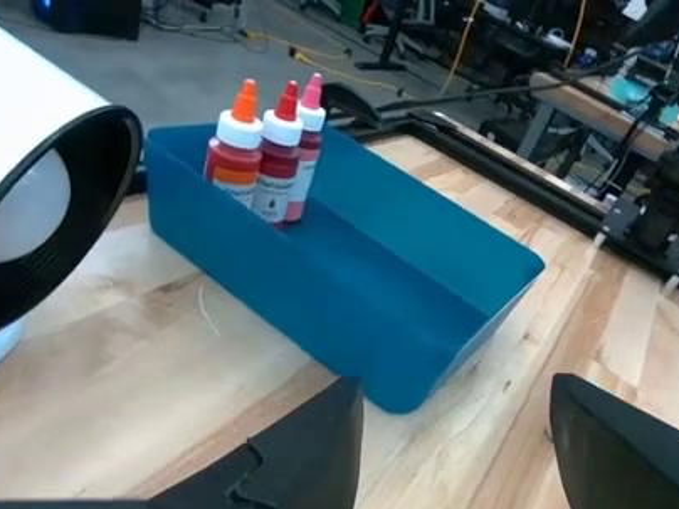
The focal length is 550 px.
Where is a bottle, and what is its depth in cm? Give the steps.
Location: (231, 170)
Edge pixels: (213, 136), (259, 145)
Apparent size = sqrt((259 - 213)^2 + (145 - 136)^2) = 47 px
Physical size: about 2.9 cm
Depth = focal length * physical size / apparent size = 550 * 2.9 / 47 = 33.9 cm
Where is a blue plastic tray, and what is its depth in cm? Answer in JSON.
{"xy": [387, 283], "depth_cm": 44.9}
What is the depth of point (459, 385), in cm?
38.1
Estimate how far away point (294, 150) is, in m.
0.384
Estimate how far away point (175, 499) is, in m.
0.060
